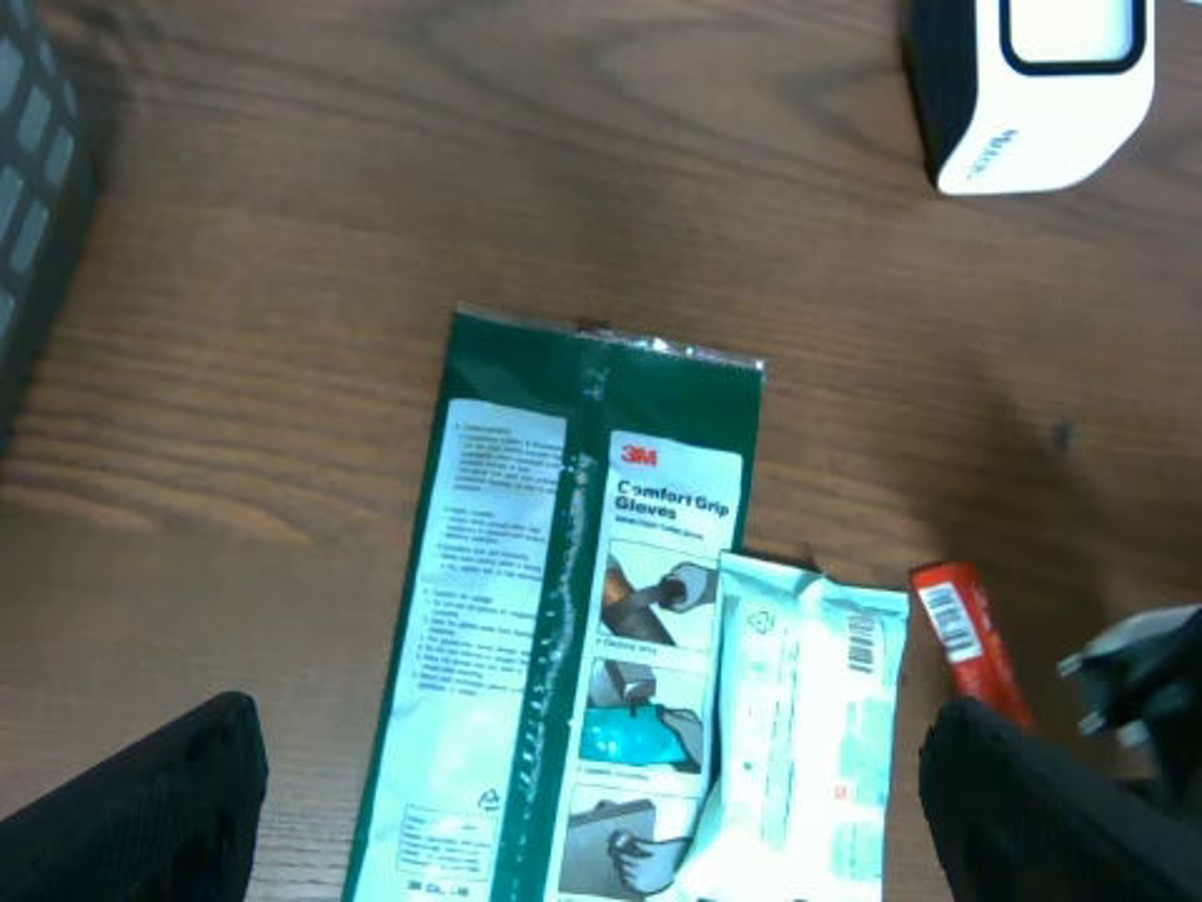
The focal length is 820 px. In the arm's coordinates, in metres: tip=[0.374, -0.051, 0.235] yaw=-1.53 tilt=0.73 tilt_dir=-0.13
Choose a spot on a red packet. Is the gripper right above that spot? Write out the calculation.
Red packet: pixel (945, 585)
Spot straight below the gripper: (495, 688)
Error right in the picture ~ 0.196 m
Error up in the picture ~ 0.044 m
Picture right, in the arm's axes = (cos(yaw), sin(yaw)) = (cos(-1.53), sin(-1.53)) = (0.041, -0.999)
Picture up, in the arm's axes = (-sin(yaw), cos(yaw)) = (0.999, 0.041)
Move = error right * picture right + error up * picture up = 0.196 * (0.041, -0.999) + 0.044 * (0.999, 0.041) = (0.052, -0.194) m
New position = tip + move = (0.374, -0.051) + (0.052, -0.194) = (0.426, -0.245) m
Distance to move = sqrt(0.052**2 + (-0.194)**2) = 0.201 m
Lined up (within 0.02 m)? 0.201 >= 0.02, so no
